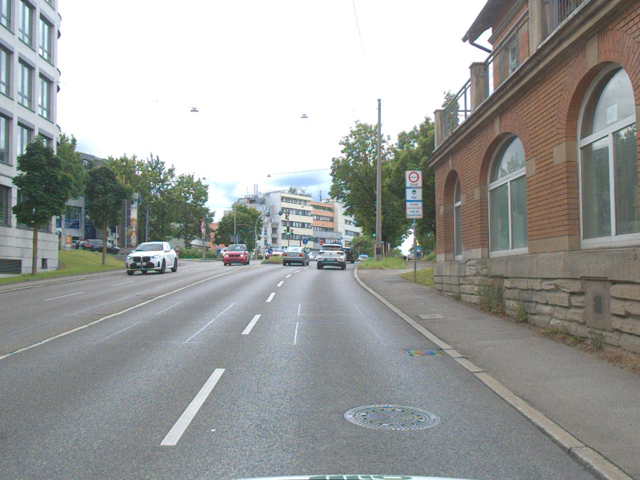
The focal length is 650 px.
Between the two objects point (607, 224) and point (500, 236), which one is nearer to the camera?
point (607, 224)

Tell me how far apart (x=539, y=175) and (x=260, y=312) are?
6523 millimetres

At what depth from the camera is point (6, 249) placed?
33765 mm

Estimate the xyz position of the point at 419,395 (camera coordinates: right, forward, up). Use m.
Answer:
(1.01, 6.57, -1.51)

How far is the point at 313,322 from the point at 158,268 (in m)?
23.0

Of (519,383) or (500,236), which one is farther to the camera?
(500,236)

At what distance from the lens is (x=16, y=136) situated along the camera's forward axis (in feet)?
115

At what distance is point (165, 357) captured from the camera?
8.60 m

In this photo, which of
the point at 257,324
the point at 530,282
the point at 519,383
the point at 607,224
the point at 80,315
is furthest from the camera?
the point at 80,315

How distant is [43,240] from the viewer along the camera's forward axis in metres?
38.4

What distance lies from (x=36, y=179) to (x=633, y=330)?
29318mm

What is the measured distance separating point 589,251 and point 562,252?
84cm

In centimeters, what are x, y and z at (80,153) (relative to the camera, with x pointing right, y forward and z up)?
(-2722, 7362, 937)

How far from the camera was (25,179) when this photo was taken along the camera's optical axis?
31168 millimetres

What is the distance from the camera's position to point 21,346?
976cm

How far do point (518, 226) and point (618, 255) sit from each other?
16.5 feet

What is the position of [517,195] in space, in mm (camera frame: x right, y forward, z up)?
(4113, 13437, 883)

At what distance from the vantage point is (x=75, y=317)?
520 inches

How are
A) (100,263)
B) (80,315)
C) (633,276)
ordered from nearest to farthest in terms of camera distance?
1. (633,276)
2. (80,315)
3. (100,263)

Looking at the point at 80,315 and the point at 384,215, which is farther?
the point at 384,215

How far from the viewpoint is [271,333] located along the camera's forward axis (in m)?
10.9

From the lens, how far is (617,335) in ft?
27.1

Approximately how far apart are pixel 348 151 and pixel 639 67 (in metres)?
46.2
